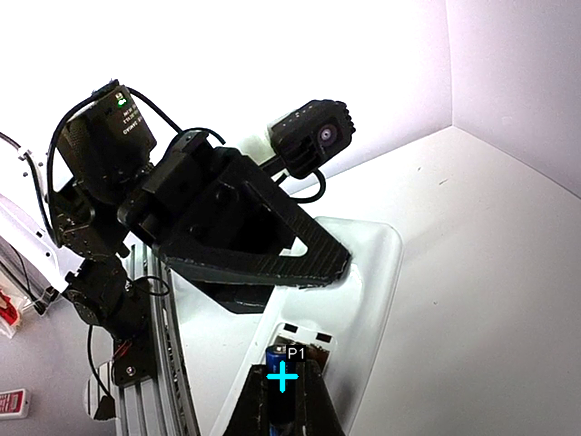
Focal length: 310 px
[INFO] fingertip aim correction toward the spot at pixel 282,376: Right: 0.0 cm; up: 0.8 cm
